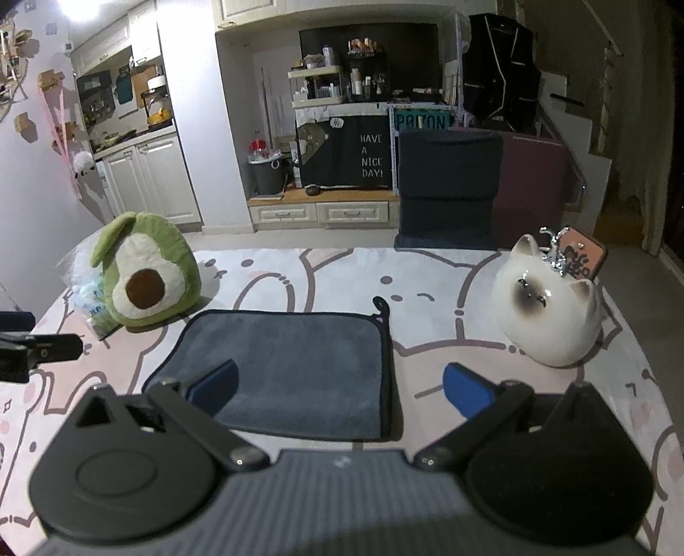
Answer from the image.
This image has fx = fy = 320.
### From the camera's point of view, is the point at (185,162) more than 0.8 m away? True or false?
true

